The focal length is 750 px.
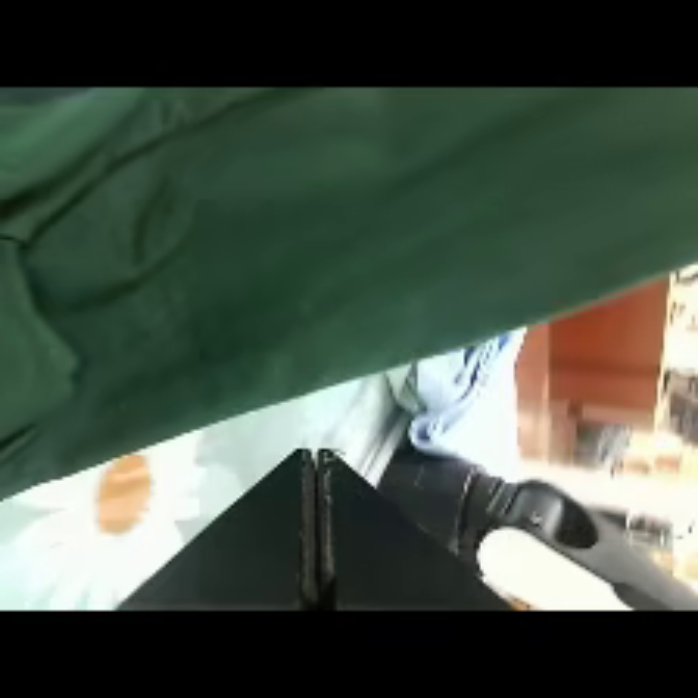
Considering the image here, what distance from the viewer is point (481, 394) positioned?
64.0 centimetres

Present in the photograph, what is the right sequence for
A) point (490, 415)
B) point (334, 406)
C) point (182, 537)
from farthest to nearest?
point (490, 415) > point (334, 406) > point (182, 537)

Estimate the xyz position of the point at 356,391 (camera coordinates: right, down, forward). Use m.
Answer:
(0.024, 0.023, 0.574)

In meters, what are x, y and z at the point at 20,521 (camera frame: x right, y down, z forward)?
(-0.120, 0.063, 0.294)

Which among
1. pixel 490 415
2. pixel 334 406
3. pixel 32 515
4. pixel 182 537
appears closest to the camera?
pixel 32 515

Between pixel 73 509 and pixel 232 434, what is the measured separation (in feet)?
0.399

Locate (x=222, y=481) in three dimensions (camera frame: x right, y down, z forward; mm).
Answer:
(-57, 68, 421)

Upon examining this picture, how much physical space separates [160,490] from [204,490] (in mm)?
38

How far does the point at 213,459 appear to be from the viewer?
16.16 inches

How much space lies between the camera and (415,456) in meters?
0.625

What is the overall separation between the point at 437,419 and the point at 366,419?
0.061 meters

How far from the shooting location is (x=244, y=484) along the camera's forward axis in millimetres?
440

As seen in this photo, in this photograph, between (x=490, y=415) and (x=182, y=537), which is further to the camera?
(x=490, y=415)

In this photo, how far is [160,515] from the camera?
1.226 feet

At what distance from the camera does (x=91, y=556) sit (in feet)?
1.091

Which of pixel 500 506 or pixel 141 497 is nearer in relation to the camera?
pixel 141 497

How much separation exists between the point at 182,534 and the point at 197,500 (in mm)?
20

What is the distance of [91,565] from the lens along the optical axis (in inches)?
13.12

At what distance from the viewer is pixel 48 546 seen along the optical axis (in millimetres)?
309

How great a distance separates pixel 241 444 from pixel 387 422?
226mm

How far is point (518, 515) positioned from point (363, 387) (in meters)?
0.150

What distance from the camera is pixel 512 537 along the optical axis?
523 mm

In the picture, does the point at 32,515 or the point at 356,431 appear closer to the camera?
the point at 32,515
